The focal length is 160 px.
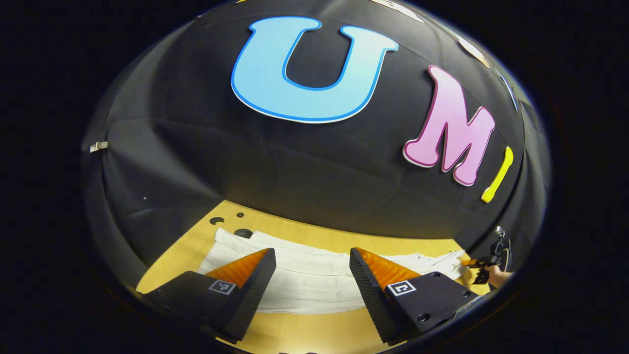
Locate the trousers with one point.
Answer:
(314, 280)

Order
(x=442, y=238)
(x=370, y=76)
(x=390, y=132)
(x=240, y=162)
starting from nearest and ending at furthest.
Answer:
(x=370, y=76) → (x=390, y=132) → (x=240, y=162) → (x=442, y=238)

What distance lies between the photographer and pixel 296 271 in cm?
30.4

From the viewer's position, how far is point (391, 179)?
0.34 metres

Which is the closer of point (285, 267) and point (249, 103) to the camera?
point (249, 103)

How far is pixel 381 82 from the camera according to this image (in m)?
0.22

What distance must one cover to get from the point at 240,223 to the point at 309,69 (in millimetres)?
463

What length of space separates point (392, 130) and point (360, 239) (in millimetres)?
390

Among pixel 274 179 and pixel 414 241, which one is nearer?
pixel 274 179

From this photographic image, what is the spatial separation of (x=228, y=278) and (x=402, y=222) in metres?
0.49

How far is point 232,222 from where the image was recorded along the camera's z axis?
15.57 inches

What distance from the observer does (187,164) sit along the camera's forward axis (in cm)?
37.0

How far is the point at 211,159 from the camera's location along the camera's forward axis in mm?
355

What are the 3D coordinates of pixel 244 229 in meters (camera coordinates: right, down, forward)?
(-0.197, 0.153, 0.388)

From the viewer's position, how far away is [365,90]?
0.23 metres

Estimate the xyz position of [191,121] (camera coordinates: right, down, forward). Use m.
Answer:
(-0.309, -0.171, 0.276)

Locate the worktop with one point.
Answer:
[314,334]

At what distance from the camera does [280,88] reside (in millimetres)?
238

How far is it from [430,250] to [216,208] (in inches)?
31.69
